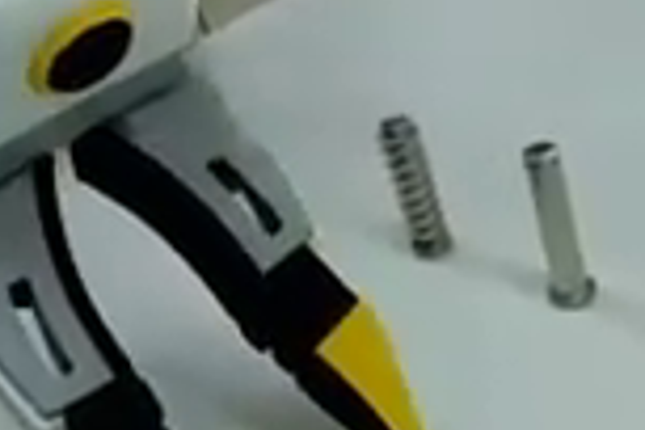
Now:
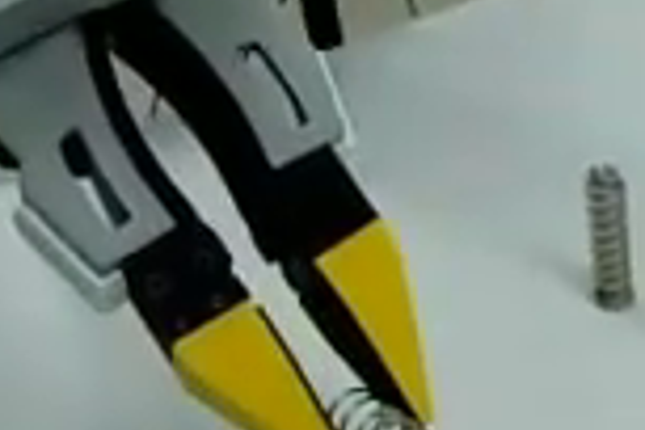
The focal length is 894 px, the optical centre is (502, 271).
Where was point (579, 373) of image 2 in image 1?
[413, 323]
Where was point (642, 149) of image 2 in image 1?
[439, 99]
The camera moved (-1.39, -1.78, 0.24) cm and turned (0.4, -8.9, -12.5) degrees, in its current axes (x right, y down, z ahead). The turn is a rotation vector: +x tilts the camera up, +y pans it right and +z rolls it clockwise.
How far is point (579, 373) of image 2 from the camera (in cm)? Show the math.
Same point in image 1: (413, 323)
Lens distortion: small
Corrected for the turn = (413, 323) rotated by (-0.4, 8.9, 12.5) degrees = (541, 324)
Shift in y = 324 - 373 = -49 px
Pixels from centre = 324 - 271 = 53 px
Depth = (focal length * move down - pixels from centre * move ahead) / shift = (894 * (-1.78) - 53 * 0.24) / (-49) = (-1591.32 - 12.72) / (-49) = -1604.04 / (-49) = 32.7 cm
